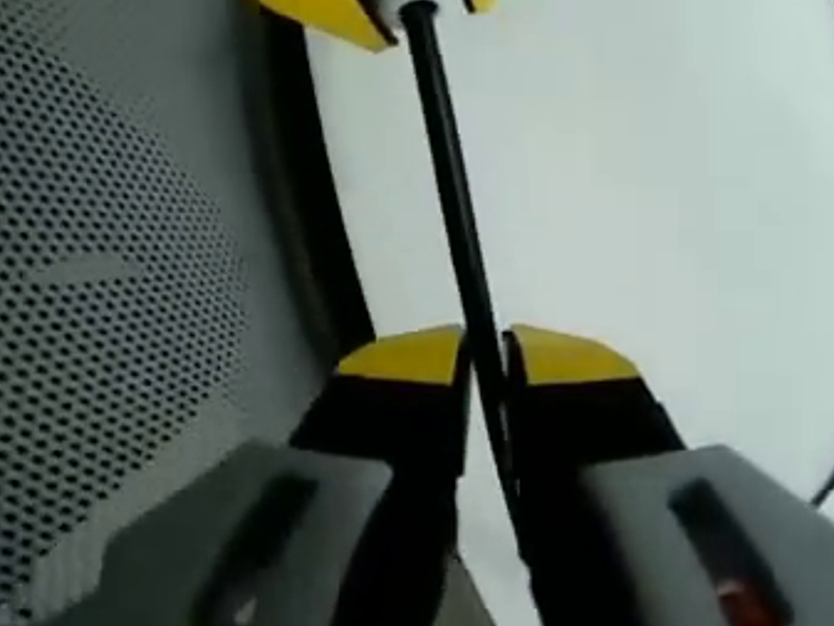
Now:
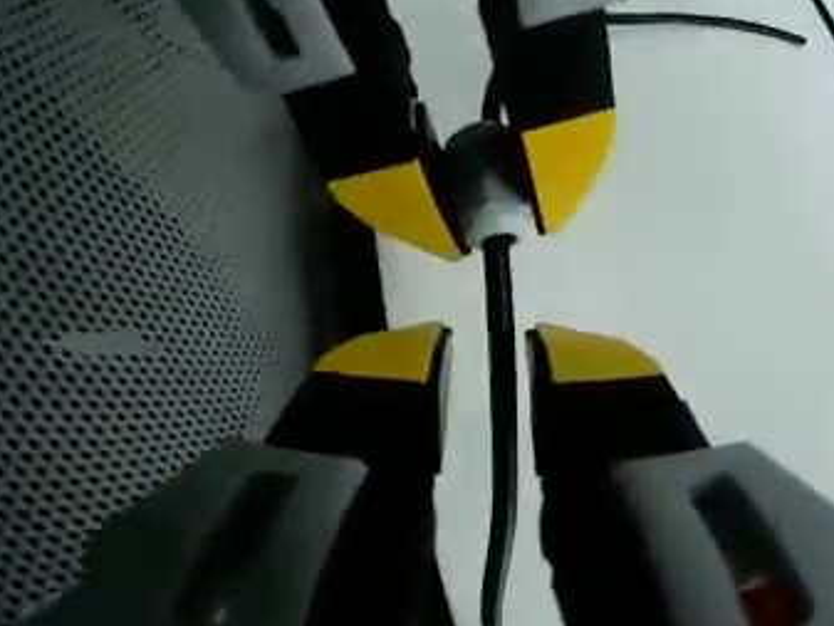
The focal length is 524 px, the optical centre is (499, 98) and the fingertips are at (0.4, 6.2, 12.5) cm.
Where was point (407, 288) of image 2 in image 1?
[358, 181]
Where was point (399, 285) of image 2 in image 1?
[351, 180]
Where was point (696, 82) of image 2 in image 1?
out of view
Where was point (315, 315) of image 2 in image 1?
[279, 229]
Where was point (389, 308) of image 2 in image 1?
[345, 208]
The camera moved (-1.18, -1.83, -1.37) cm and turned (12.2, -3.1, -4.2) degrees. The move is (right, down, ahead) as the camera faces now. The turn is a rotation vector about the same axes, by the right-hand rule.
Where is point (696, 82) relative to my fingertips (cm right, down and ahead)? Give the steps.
In image 1: out of view, so can't triangulate
Depth ≈ 28.6 cm
Right of the camera ≈ 11.4 cm
Down from the camera ≈ -0.9 cm
Offset = (right, down, depth) − fingertips = (11.4, -0.9, 28.6) − (0.4, 6.2, 12.5) = (11.0, -7.1, 16.1) cm
If I closed now, would that point be between the fingertips? no
